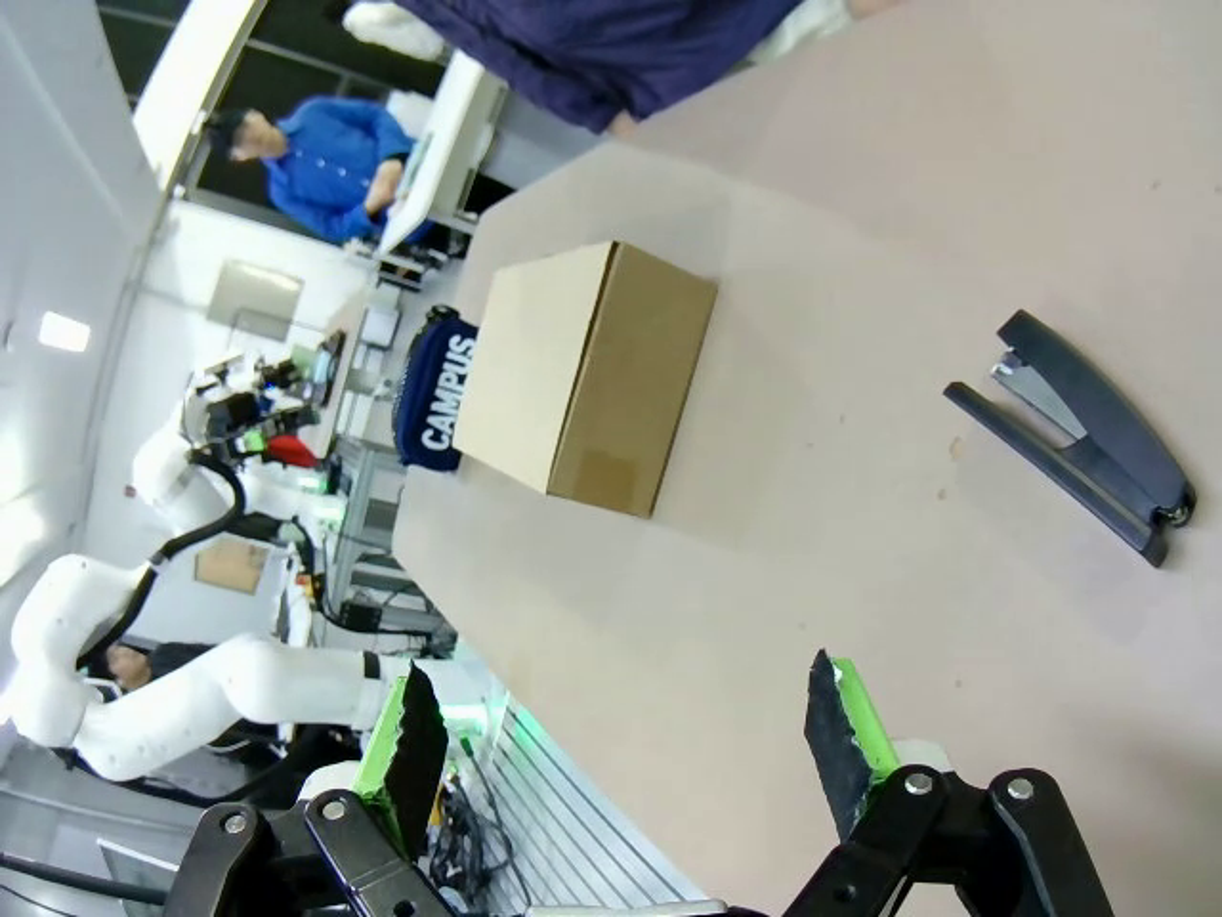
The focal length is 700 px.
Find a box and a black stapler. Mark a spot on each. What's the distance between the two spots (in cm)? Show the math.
Box: pixel (592, 333), depth ≈ 47.4 cm
Black stapler: pixel (1117, 469), depth ≈ 21.2 cm
Difference across the image ≈ 22.4 cm
Depth difference = 47.4 - 21.2 = 26.2 cm
Straight-line distance = √(difference across the image² + depth difference²) = √(22.4² + 26.2²) = 34.5 cm
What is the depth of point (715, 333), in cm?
49.4
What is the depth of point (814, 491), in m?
0.381
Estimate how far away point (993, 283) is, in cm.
29.9
